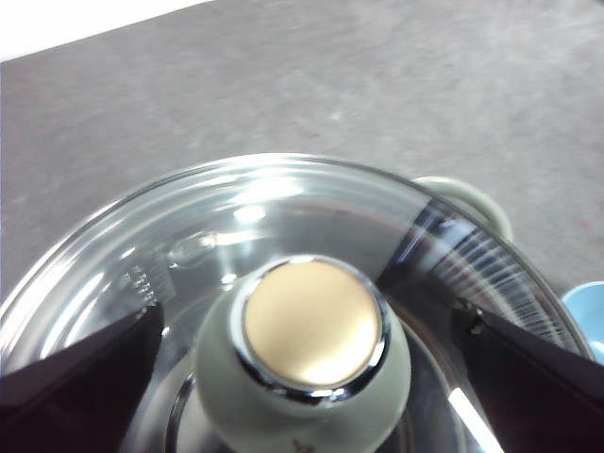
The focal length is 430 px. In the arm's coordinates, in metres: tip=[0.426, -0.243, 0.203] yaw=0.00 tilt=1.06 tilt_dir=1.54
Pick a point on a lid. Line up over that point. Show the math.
Lid: pixel (173, 244)
Spot straight below the gripper: (308, 313)
Error right in the image ≈ -0.065 m
Error up in the image ≈ 0.067 m
Image right, in the arm's axes = (cos(yaw), sin(yaw)) = (cos(0.00), sin(0.00)) = (1.000, 0.000)
Image up, in the arm's axes = (-sin(yaw), cos(yaw)) = (0.000, 1.000)
Move = error right * image right + error up * image up = -0.065 * (1.000, 0.000) + 0.067 * (0.000, 1.000) = (-0.065, 0.067) m
Goal = tip + move = (0.426, -0.243) + (-0.065, 0.067) = (0.361, -0.176) m
Length of the move = sqrt((-0.065)^2 + 0.067^2) = 0.093 m
Lined up before moving (within 0.02 m)? 0.093 >= 0.02, so no
